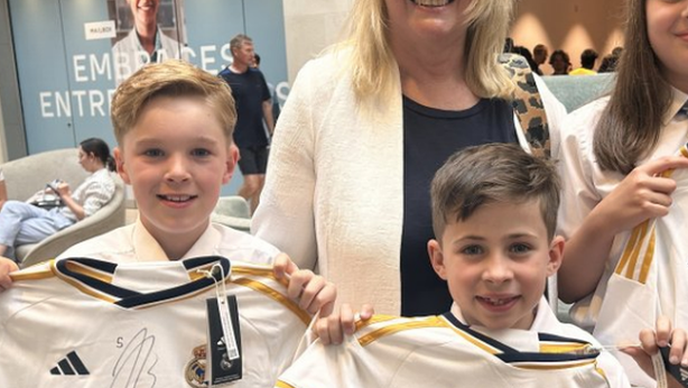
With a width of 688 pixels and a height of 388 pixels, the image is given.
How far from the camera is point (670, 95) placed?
57.3 inches

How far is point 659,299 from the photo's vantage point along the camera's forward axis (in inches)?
52.8

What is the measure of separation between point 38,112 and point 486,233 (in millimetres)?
10935

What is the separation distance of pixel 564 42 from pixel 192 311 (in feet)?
41.4

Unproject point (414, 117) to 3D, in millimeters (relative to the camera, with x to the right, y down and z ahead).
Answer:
(169, -185, 1580)

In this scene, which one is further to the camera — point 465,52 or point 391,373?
point 465,52

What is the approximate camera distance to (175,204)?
1.44m

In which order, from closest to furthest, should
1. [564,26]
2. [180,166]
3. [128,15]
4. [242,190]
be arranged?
[180,166] → [242,190] → [128,15] → [564,26]

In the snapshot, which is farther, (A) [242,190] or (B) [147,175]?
(A) [242,190]

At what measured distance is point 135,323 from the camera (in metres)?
1.42

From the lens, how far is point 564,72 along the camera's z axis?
9.09 metres

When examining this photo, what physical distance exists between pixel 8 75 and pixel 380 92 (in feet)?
35.6

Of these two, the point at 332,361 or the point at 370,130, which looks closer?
the point at 332,361

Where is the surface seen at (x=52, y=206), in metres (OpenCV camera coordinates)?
(-2.27, 0.09, 5.51)

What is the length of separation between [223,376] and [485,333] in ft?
1.75

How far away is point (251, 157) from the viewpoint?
7.28 meters

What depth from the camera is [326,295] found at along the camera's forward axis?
53.2 inches

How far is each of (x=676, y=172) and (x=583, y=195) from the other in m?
0.22

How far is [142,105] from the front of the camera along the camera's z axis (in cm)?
146

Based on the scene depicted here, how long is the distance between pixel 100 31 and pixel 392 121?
30.6 ft

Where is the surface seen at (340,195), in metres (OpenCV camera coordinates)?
(-0.01, 0.00, 1.55)

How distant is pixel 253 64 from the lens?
7.38m

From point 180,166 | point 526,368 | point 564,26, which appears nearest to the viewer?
point 526,368
